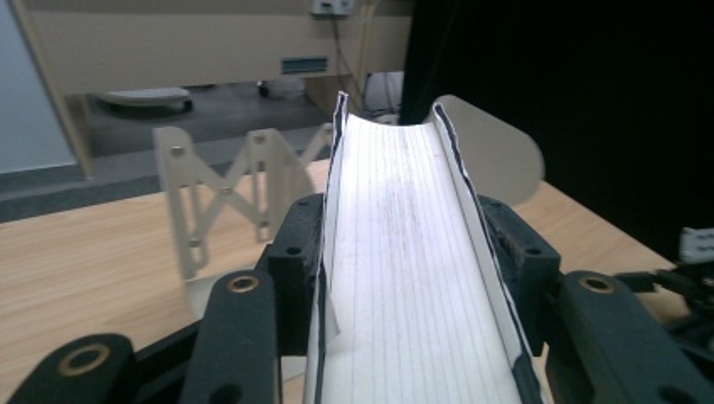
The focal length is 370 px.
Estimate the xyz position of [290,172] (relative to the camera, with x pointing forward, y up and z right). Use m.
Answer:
(0.321, 0.025, -0.057)

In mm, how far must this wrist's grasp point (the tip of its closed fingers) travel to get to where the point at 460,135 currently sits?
327

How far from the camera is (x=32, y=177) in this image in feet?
4.56

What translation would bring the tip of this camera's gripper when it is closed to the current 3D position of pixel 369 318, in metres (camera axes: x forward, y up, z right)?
(-0.035, -0.019, -0.008)

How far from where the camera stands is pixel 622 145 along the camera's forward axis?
3.553 ft

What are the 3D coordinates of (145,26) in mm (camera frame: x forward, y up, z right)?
(1268, 616, -736)

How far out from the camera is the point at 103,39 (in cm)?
123.5

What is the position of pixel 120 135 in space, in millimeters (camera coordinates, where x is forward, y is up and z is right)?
(1719, 313, -1116)

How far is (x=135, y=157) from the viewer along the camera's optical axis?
1601 mm

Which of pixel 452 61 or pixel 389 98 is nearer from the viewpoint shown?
pixel 452 61

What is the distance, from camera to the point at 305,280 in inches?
2.99

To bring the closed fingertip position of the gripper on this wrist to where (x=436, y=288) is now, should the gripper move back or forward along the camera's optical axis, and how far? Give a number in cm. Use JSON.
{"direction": "back", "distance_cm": 3.0}

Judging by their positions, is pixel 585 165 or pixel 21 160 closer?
pixel 585 165

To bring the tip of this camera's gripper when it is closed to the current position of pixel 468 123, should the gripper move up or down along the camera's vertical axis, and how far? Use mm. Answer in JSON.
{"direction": "up", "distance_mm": 91}

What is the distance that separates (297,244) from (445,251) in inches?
1.45

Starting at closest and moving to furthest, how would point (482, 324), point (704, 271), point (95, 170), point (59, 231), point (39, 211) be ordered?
point (482, 324), point (704, 271), point (59, 231), point (39, 211), point (95, 170)

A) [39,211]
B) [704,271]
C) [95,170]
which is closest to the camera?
[704,271]

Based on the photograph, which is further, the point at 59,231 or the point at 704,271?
the point at 59,231

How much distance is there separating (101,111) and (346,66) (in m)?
1.29

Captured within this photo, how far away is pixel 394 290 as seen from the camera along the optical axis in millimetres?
83

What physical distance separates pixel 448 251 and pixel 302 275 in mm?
38

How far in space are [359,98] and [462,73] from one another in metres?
0.52

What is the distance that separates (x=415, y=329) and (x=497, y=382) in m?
0.02

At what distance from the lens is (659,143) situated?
0.99 metres

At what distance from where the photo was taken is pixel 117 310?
334mm

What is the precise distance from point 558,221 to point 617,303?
0.55m

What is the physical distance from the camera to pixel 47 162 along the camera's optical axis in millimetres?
1378
